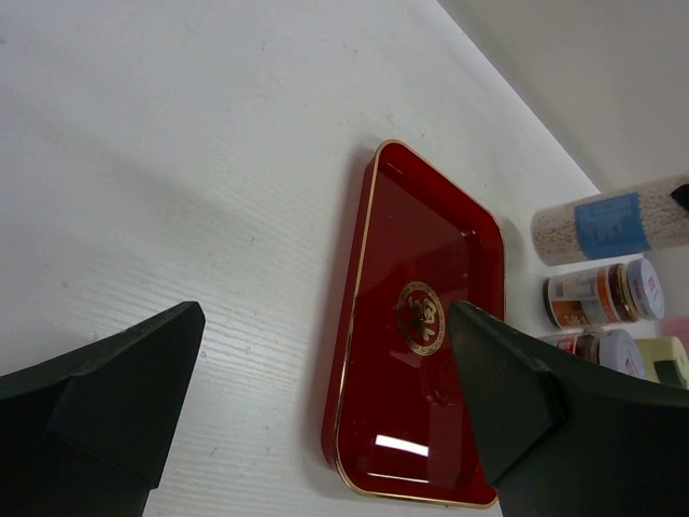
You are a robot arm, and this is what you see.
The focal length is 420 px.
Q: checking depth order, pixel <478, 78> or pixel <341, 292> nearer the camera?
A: Pixel <341, 292>.
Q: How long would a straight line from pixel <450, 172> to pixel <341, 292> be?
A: 19.2 cm.
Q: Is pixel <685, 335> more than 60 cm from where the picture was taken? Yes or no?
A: No.
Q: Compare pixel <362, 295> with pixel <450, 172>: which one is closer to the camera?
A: Pixel <362, 295>.
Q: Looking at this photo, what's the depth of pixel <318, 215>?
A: 27.6 cm.
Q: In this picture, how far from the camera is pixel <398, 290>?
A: 30.7 cm.
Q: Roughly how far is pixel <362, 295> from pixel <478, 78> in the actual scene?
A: 34.9 cm.
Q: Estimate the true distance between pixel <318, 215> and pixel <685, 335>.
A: 43.2 cm.
